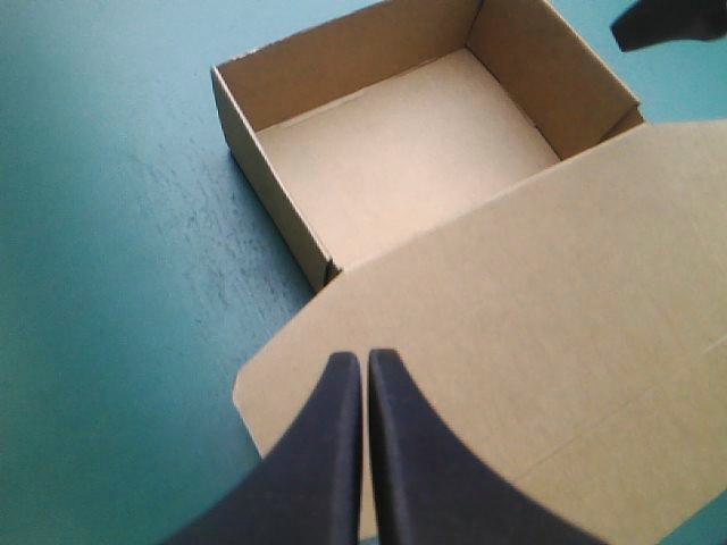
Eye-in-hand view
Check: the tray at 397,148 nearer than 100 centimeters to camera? yes
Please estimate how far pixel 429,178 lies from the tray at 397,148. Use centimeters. around 4 centimeters
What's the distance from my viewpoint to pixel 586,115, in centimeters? around 50 centimeters
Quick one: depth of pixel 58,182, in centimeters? around 49 centimeters
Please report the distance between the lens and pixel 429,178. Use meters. around 0.53 meters
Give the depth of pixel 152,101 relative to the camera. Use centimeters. around 53 centimeters
